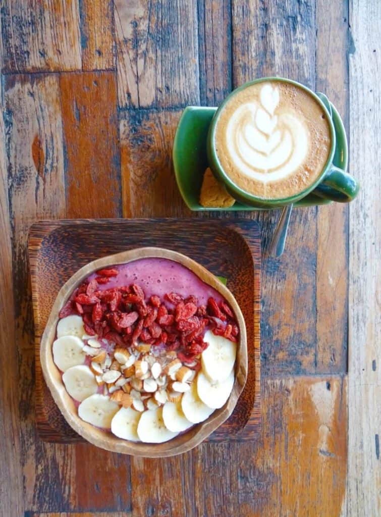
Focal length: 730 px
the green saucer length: 5.2in
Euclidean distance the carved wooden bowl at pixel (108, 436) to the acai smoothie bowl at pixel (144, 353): 2.9in
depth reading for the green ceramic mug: 21.2in
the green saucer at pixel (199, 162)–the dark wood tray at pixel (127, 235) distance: 3.2in
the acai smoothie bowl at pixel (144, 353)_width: 6.0in
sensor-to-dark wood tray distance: 22.7in
